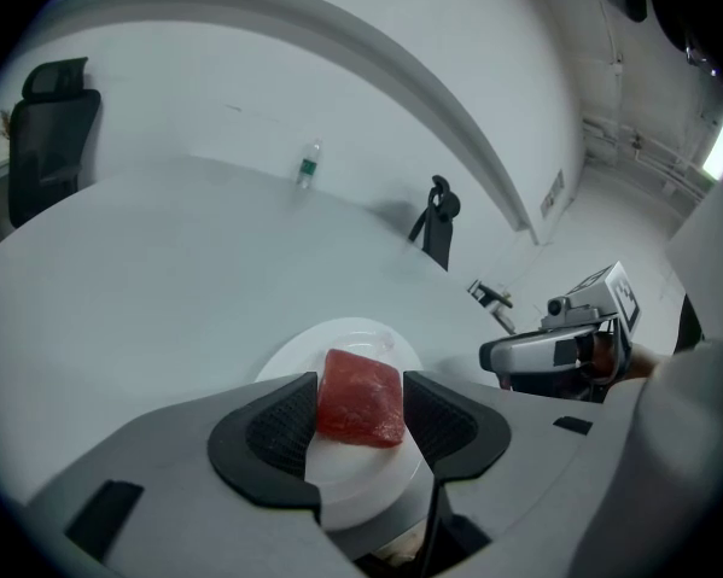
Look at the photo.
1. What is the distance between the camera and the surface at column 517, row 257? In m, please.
The z-distance from the camera to the surface at column 517, row 257 is 1.948 m.
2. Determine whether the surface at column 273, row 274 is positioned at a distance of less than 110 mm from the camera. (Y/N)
N
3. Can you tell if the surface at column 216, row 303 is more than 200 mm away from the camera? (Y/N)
N
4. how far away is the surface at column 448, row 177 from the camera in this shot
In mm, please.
From where the picture was taken, the surface at column 448, row 177 is about 995 mm away.
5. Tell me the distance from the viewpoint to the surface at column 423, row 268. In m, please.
The surface at column 423, row 268 has a depth from the camera of 0.502 m.
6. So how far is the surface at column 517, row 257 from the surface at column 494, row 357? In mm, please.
Between the surface at column 517, row 257 and the surface at column 494, row 357, the distance is 2699 mm.
